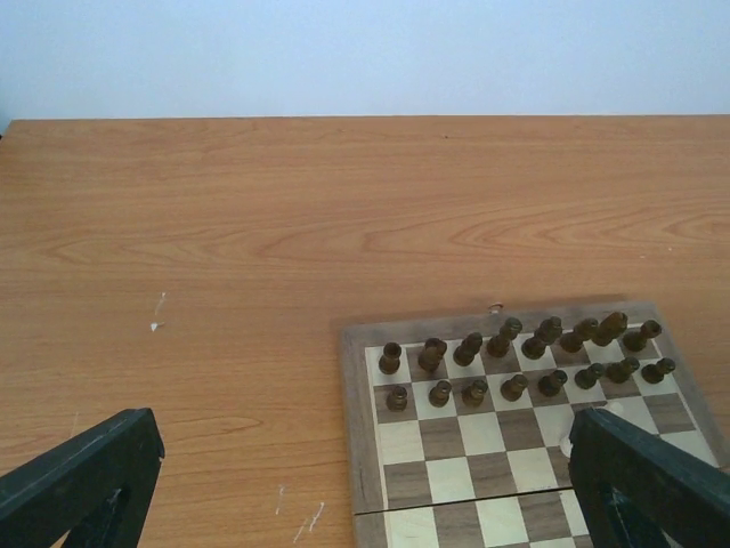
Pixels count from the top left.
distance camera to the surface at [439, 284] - 0.43 metres
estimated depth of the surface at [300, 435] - 0.35 metres
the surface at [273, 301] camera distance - 0.41 metres
